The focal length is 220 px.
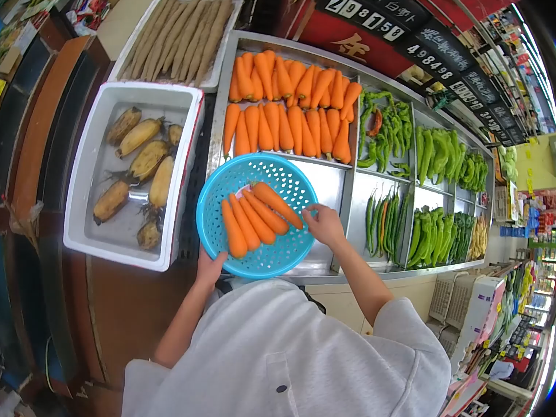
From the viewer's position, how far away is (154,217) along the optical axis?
0.564 metres

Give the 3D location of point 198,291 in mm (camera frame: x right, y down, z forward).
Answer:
(-178, 189, 461)

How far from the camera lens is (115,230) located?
543 mm

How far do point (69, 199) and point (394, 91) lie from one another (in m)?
1.285

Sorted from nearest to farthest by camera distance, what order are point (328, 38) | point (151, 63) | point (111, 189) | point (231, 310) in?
point (231, 310) < point (111, 189) < point (151, 63) < point (328, 38)

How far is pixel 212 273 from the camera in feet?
1.619

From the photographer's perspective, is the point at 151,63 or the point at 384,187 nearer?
the point at 151,63

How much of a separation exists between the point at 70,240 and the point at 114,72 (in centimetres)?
62.9

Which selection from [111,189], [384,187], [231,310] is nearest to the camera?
[231,310]

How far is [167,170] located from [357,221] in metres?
0.701

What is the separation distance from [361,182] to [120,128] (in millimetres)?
912

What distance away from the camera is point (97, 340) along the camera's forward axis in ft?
3.491

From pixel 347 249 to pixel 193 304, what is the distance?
363 mm

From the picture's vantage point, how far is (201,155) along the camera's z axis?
0.698m

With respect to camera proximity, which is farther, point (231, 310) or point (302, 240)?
point (302, 240)

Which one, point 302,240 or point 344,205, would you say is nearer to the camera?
point 302,240

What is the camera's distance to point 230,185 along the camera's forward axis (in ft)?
2.057

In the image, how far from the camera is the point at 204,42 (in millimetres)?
633

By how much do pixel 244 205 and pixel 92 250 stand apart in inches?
17.55

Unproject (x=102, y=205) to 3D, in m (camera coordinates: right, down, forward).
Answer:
(-0.502, -0.011, 0.501)

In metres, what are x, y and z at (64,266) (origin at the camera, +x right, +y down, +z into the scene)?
(-1.443, 0.390, 0.957)

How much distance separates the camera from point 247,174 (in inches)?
24.51

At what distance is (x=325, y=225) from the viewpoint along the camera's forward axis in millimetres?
506
